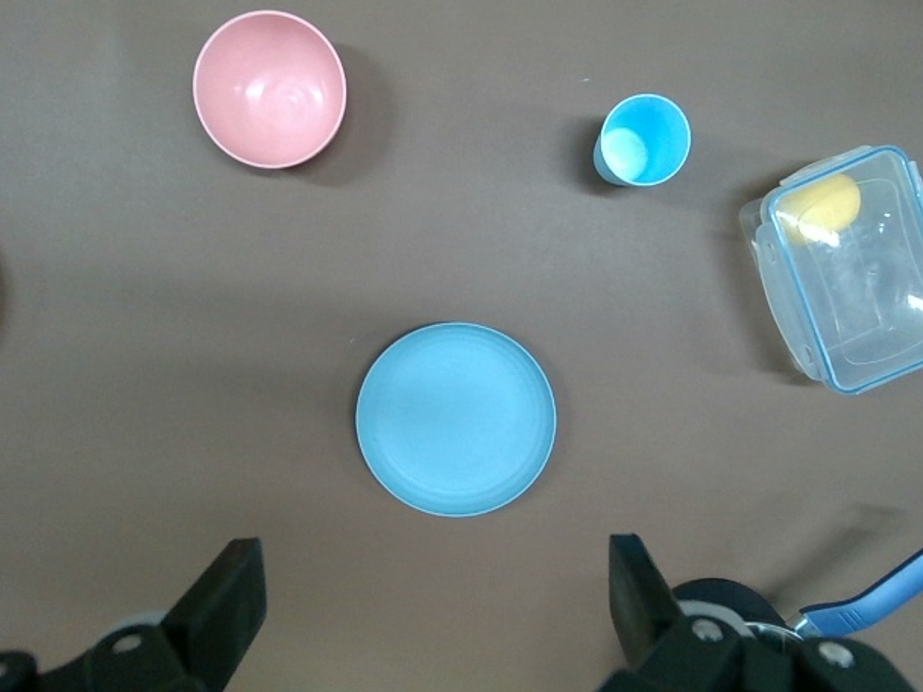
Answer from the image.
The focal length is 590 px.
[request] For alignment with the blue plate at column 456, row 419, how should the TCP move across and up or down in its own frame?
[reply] It's 0.7 cm left and 8.4 cm down in the gripper's frame.
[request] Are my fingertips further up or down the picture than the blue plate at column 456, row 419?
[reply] In the picture, the fingertips appear further down.
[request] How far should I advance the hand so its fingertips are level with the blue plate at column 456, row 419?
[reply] 43.7 cm or so.
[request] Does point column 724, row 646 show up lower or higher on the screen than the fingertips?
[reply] Point column 724, row 646 is lower in the picture.
